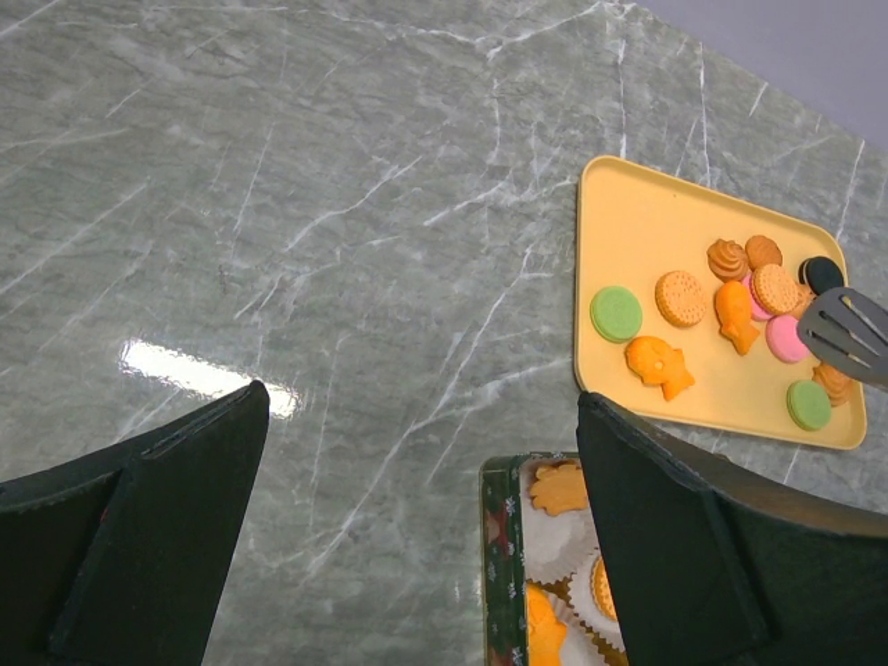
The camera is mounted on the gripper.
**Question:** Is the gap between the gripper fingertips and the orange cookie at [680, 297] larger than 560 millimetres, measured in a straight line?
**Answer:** No

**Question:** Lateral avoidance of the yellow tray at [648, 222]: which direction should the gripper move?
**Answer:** Left

